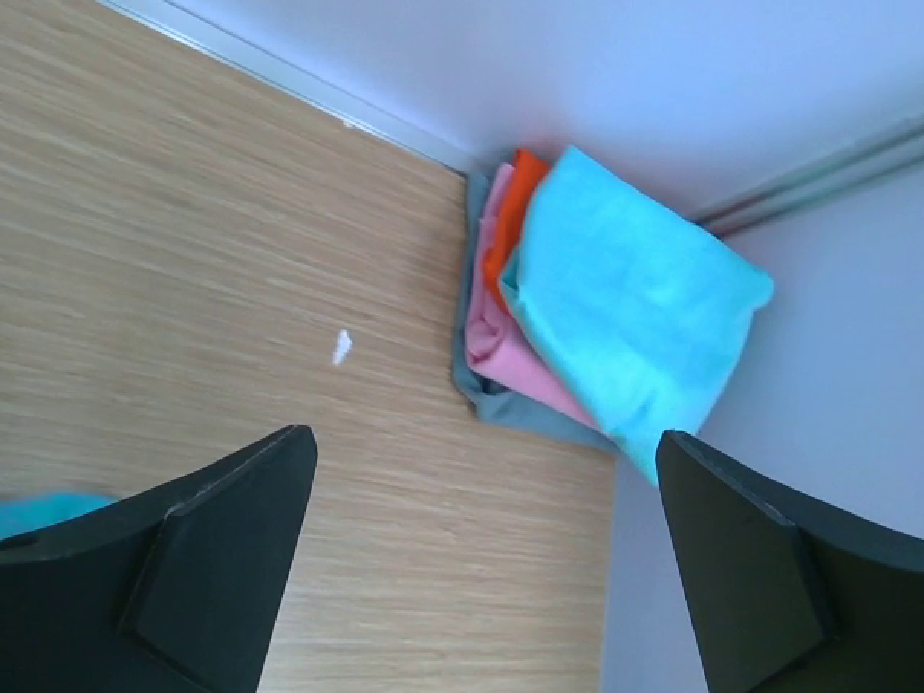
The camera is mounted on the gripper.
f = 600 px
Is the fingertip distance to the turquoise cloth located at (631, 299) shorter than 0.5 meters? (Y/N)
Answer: Y
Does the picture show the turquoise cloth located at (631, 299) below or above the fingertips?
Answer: above
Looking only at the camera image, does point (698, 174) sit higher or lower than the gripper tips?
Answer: higher
